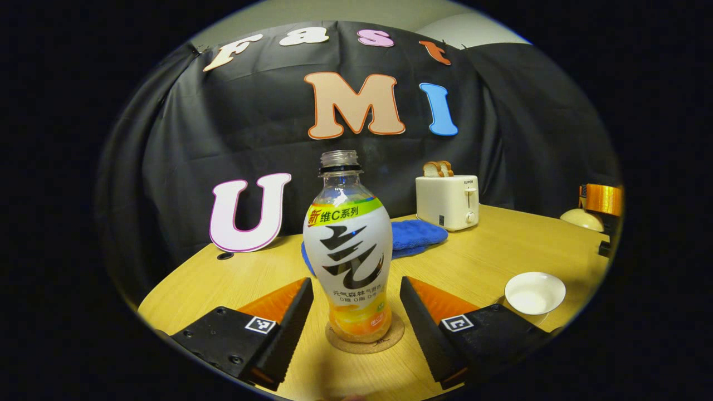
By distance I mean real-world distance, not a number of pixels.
line length the point at <397, 255> to the point at <308, 159>: 0.449 meters
the point at <397, 255> camera depth: 0.336 meters
distance camera to the point at <345, 111>: 0.574 meters
the point at <308, 159> range from camera: 0.575 meters
foreground pick, the point at <261, 137> vs the point at <434, 159>: the point at <261, 137>
distance to the point at <417, 77> minus distance to the point at <208, 247>: 0.180 meters
distance between the point at <434, 159> and the point at <208, 247>: 0.961 meters
